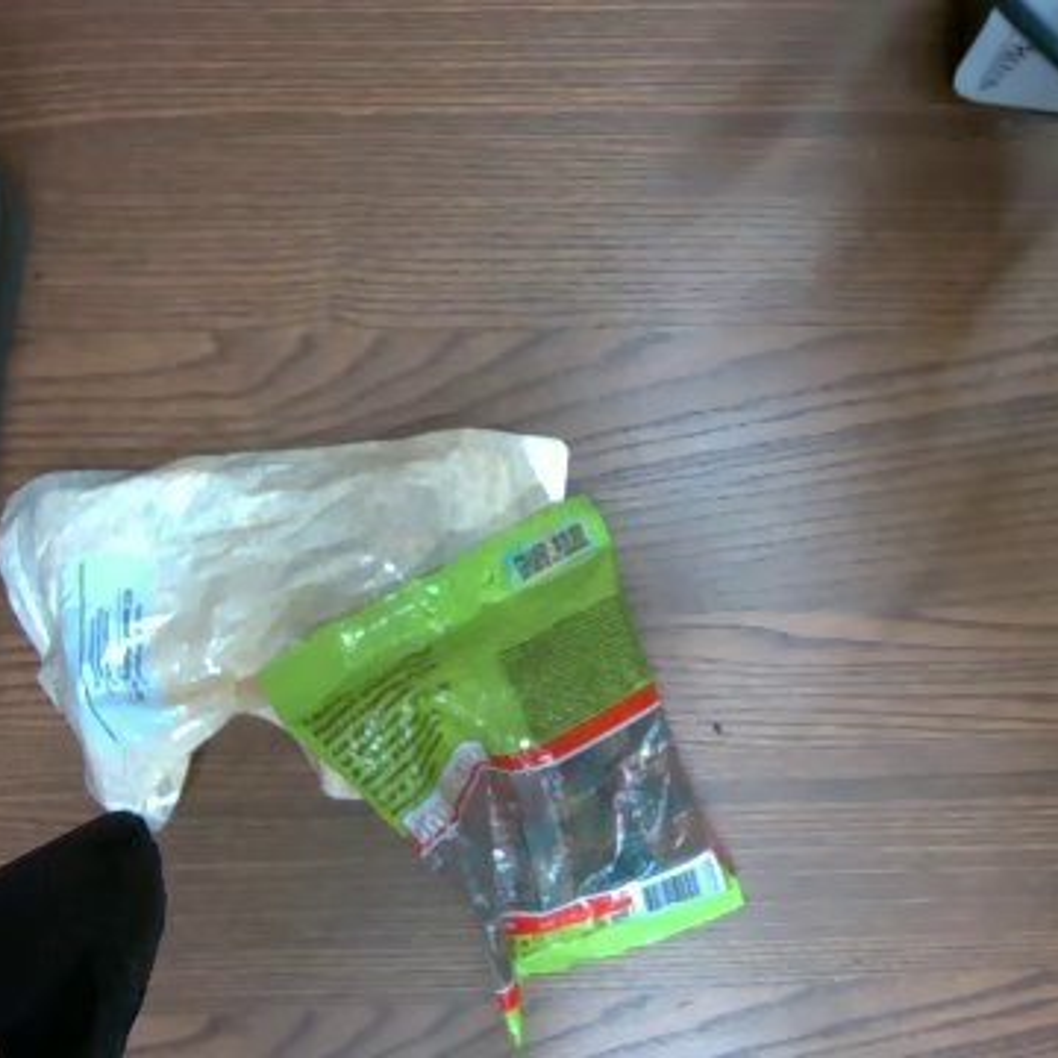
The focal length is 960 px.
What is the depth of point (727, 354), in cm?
40.5
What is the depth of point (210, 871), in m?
0.40
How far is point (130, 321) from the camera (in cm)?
38.9
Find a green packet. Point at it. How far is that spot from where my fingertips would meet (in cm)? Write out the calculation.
Where the fingertips would meet: pixel (642, 870), depth ≈ 9.5 cm
Green packet: pixel (465, 695), depth ≈ 36.2 cm
Ahead = object depth − fingertip depth = 36.2 − 9.5 = 26.7 cm
Right of the fingertips ≈ -6.9 cm
Down from the fingertips ≈ 2.8 cm
Total distance = √(ahead² + right² + down²) = √(26.7² + (-6.9)² + 2.8²) = 27.7 cm
